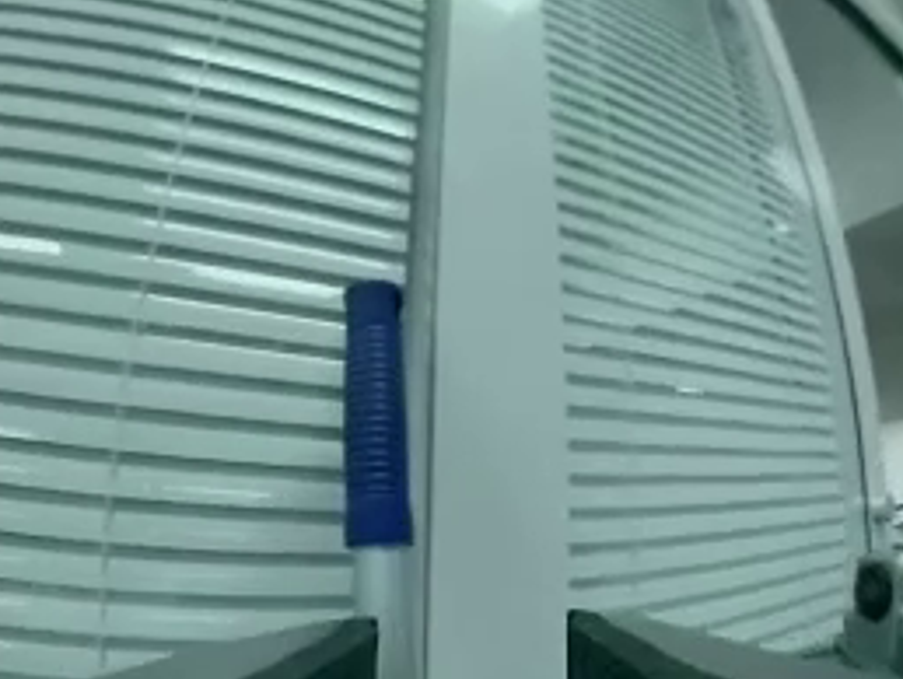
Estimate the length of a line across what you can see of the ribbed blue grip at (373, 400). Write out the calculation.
True span ≈ 12.7 cm
Endpoints: (369, 284), (380, 543)
Span in pixels = sqrt((380 - 369)^2 + (543 - 284)^2) = 259 px
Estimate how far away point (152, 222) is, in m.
0.273
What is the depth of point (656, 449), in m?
0.382
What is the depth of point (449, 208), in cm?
34.6
